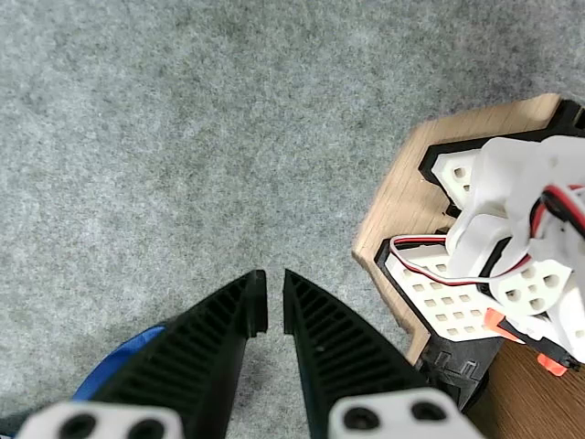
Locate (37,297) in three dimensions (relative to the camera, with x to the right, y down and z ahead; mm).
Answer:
(-141, 48, 242)

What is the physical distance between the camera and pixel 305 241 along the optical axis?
22.6 centimetres

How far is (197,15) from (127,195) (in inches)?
3.84

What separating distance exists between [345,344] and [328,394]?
0.016 m

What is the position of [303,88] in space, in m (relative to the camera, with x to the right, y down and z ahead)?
(0.011, -0.062, 0.205)

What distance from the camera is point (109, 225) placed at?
0.748 feet

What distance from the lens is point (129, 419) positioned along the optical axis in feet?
0.235

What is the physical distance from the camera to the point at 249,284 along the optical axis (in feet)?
0.415

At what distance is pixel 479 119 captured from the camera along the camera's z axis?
0.671 ft

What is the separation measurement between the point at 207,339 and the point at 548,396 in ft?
1.053

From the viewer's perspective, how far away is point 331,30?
0.197 meters

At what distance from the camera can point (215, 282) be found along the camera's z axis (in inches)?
9.24

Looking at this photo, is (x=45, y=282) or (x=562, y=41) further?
(x=45, y=282)

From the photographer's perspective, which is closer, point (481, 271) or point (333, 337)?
point (333, 337)

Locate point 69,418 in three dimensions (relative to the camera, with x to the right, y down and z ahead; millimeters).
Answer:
(-37, 35, 72)

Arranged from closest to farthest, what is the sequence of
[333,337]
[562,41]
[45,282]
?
[333,337], [562,41], [45,282]

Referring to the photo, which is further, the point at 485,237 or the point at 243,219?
the point at 243,219

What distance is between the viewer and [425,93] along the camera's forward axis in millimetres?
202

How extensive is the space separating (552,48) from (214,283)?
0.673 feet

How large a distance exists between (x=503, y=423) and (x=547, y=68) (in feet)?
0.941

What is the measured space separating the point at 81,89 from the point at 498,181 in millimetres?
198

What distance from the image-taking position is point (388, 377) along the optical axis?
0.283 feet

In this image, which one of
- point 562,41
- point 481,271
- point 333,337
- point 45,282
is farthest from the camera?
point 45,282
